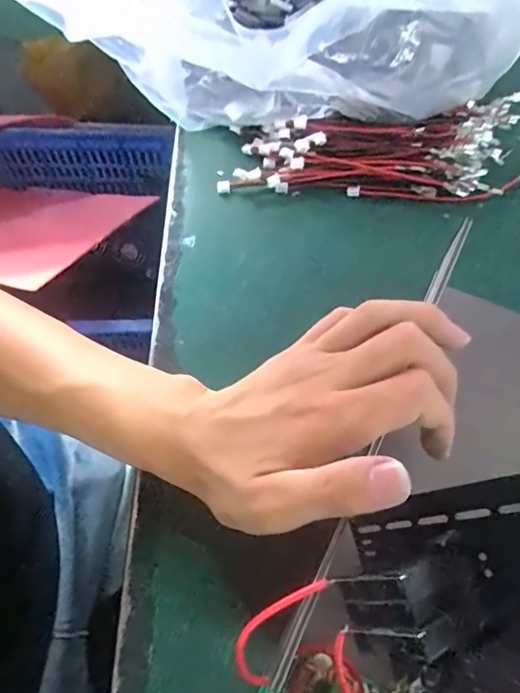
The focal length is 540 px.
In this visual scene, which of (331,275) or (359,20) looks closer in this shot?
(359,20)

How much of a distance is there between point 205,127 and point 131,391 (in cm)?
20.4

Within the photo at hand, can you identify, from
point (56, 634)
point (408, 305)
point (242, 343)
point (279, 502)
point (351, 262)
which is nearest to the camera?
point (279, 502)

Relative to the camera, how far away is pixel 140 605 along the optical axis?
0.268m

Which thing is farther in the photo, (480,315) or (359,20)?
(480,315)

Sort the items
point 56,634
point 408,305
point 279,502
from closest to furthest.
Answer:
point 279,502 → point 408,305 → point 56,634

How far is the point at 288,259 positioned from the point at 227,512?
0.178 meters

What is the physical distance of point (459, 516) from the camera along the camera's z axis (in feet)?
0.656

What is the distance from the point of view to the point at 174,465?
26.0cm

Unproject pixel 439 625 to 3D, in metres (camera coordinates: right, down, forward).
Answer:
(0.068, 0.106, 0.201)

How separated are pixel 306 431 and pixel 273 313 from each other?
4.83 inches

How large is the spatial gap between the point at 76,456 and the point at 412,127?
1.199 ft

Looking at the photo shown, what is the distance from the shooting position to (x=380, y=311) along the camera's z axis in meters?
0.251

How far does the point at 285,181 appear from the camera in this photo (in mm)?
364

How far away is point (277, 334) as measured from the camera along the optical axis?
12.86 inches

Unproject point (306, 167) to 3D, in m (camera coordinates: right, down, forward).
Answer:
(0.031, -0.120, 0.366)

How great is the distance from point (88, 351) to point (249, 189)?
0.155m

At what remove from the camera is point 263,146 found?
0.375m

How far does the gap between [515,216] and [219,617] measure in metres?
0.308

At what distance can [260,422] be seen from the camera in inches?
9.54

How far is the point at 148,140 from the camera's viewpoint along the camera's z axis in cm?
104.1

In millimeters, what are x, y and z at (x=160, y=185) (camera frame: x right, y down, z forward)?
(-194, -312, 1050)

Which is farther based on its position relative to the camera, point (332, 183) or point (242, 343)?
point (332, 183)
